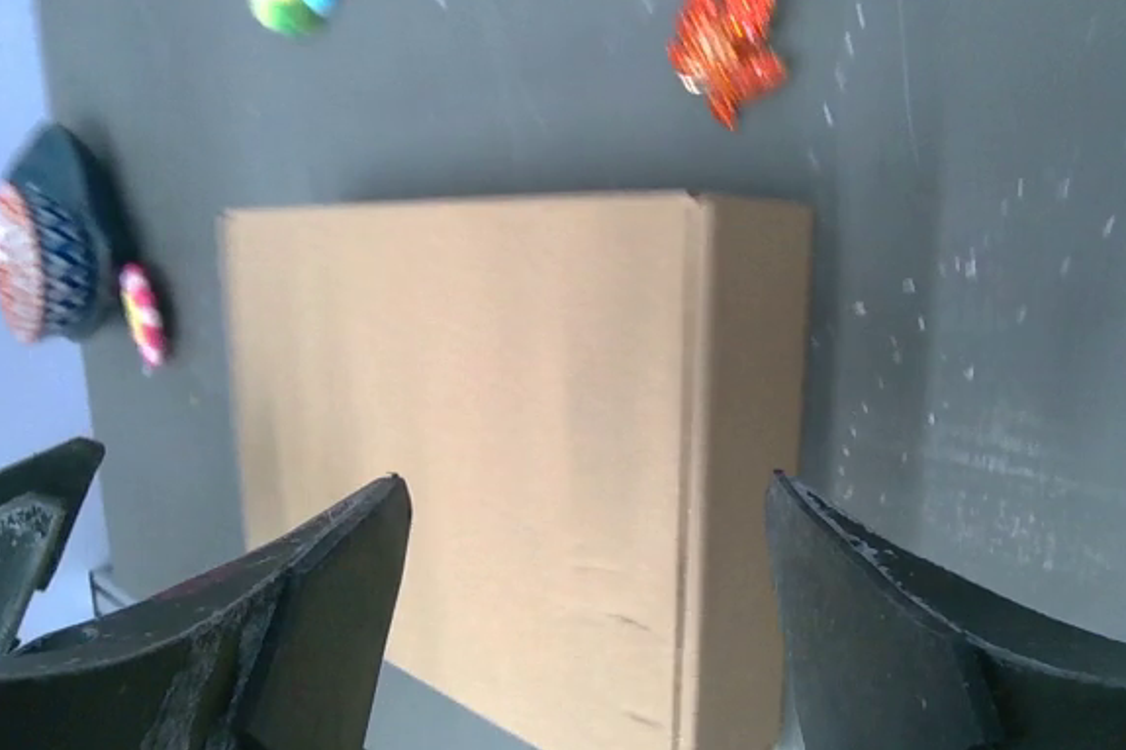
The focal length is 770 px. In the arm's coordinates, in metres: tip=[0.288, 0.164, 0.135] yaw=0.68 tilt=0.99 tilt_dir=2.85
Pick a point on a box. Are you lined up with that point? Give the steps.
Box: pixel (572, 367)
Where the gripper would land, going straight down: (833, 422)
Offset right in the image: about -0.052 m
Offset up in the image: about 0.018 m
Image right, in the arm's axes = (cos(yaw), sin(yaw)) = (cos(0.68), sin(0.68)) = (0.778, 0.629)
Image up, in the arm's axes = (-sin(yaw), cos(yaw)) = (-0.629, 0.778)
Move = offset right * image right + offset up * image up = -0.052 * (0.778, 0.629) + 0.018 * (-0.629, 0.778) = (-0.052, -0.019) m
Target = tip + move = (0.288, 0.164) + (-0.052, -0.019) = (0.236, 0.145) m
Length of the move = sqrt((-0.052)^2 + (-0.019)^2) = 0.055 m
Lined up (within 0.02 m)? 0.055 >= 0.02, so no
